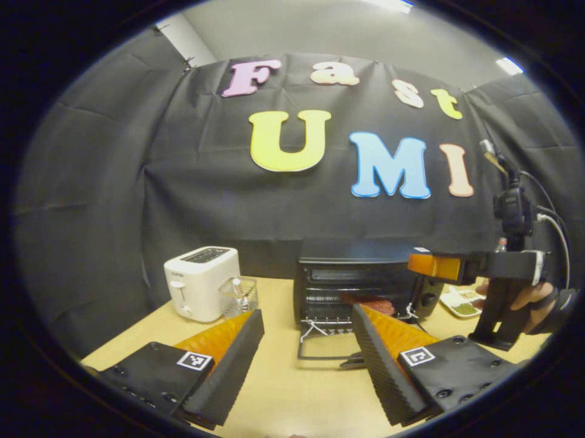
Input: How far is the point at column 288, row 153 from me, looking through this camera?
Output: 0.786 m
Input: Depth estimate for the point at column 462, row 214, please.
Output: 0.731 m
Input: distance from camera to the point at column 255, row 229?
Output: 0.794 m
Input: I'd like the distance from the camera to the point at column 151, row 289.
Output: 0.777 m
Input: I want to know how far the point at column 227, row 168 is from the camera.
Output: 0.784 m
